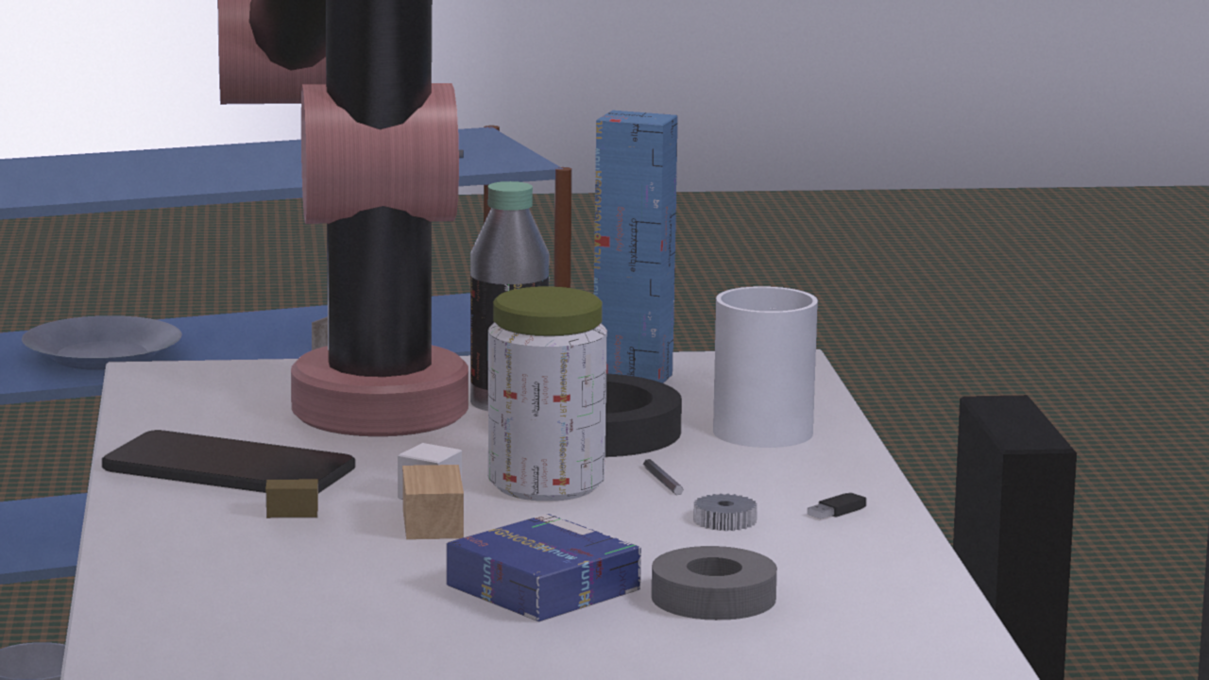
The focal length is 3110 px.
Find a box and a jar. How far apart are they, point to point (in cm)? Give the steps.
Box: at (543, 567), depth ≈ 174.4 cm
Jar: at (547, 394), depth ≈ 191.5 cm
Offset across the image ≈ 9.4 cm
Depth offset = 191.5 − 174.4 = 17.1 cm
Total distance = √(offset across the image² + depth offset²) = √(9.4² + 17.1²) = 19.5 cm
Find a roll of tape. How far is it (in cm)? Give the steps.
Position in the image: (714, 583)
Edge pixels: (652, 583), (775, 583)
Size in the image = 775 − 652 = 123 px
Real size ≈ 7.0 cm
Depth = focal length × real size / size in the image = 3110 × 7.0 / 123 = 177.0 cm
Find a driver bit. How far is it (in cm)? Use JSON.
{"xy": [663, 477], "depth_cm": 197.3}
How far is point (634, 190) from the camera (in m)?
2.15
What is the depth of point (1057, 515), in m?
3.67
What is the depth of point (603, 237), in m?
2.17
